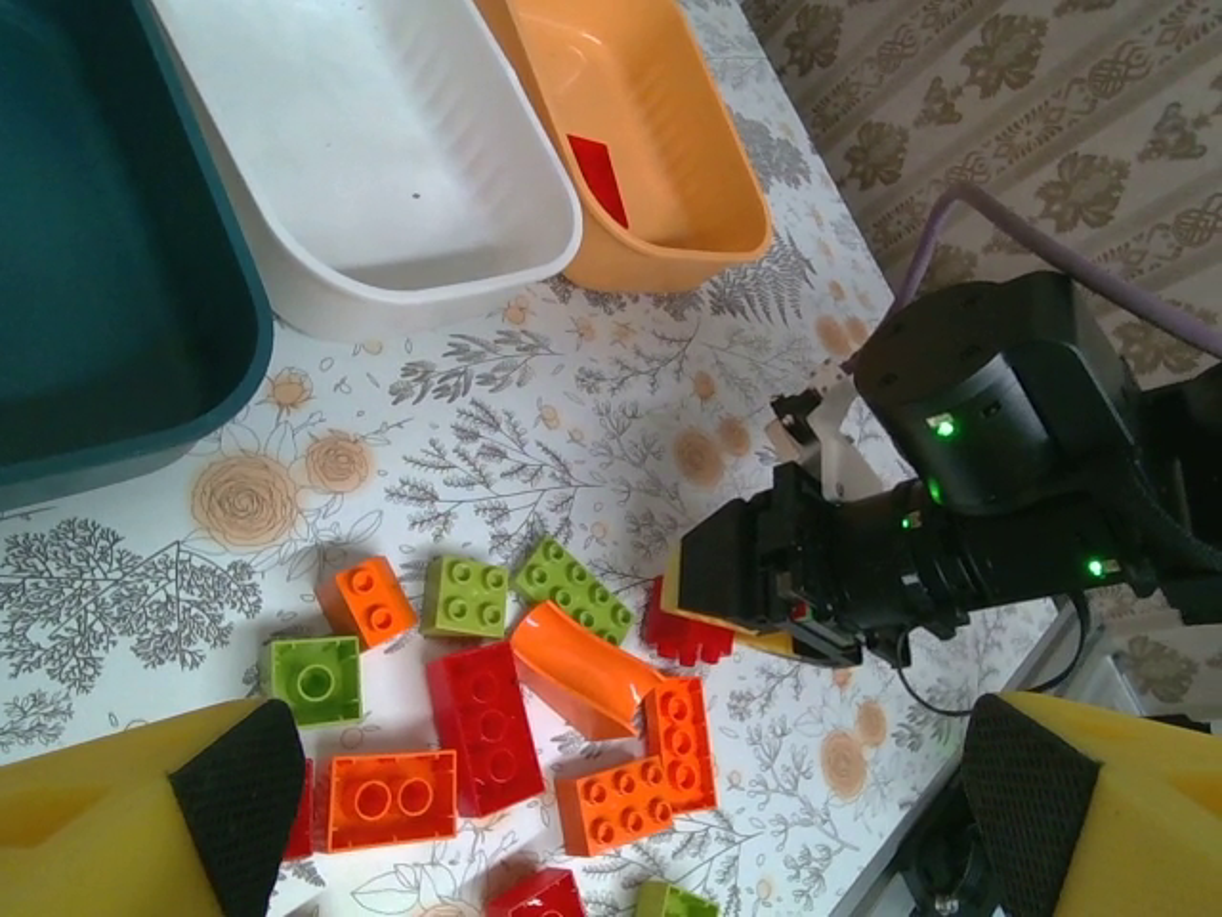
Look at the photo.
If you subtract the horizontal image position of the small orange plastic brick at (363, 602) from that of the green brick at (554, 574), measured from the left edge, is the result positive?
yes
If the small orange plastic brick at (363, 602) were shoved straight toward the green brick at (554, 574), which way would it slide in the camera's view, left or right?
right
